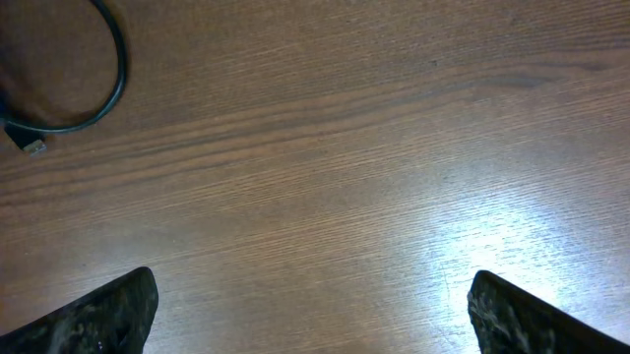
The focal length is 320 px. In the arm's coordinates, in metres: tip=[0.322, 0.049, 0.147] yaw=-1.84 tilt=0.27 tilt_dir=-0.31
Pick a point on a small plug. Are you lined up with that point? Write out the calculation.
Small plug: pixel (27, 139)
Going straight down, the gripper lands at: (310, 187)
Gap right in the picture ≈ -0.219 m
Gap up in the picture ≈ 0.036 m
Picture right, in the arm's axes = (cos(yaw), sin(yaw)) = (cos(-1.84), sin(-1.84)) = (-0.266, -0.964)
Picture up, in the arm's axes = (-sin(yaw), cos(yaw)) = (0.964, -0.266)
Move = gap right · picture right + gap up · picture up = -0.219 · (-0.266, -0.964) + 0.036 · (0.964, -0.266) = (0.093, 0.202) m
New position = tip + move = (0.322, 0.049) + (0.093, 0.202) = (0.415, 0.251) m
Length of the move = √(0.093² + 0.202²) = 0.222 m
Lined up (within 0.02 m)? 0.222 ≥ 0.02, so no
